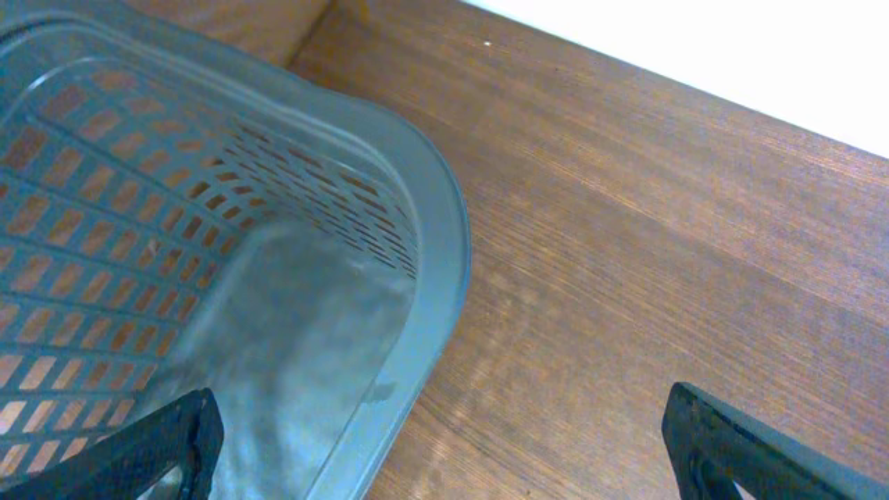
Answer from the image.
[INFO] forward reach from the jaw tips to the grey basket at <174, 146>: 27.3 cm
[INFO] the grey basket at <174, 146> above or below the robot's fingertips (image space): Above
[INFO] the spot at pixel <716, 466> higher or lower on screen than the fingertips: Lower
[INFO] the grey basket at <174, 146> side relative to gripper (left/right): Left
